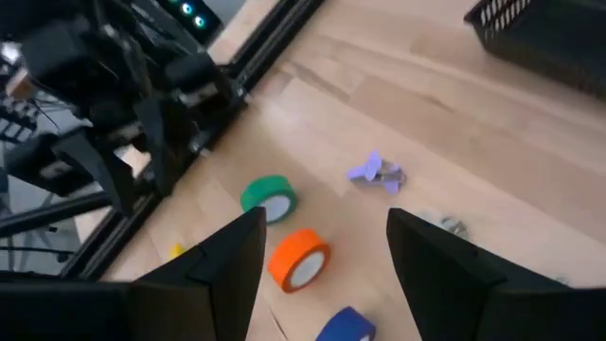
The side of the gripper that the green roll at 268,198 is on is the left.
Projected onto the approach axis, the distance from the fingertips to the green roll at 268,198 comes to 20 centimeters.
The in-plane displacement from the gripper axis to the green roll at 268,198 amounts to 5 centimeters to the left and 9 centimeters down.
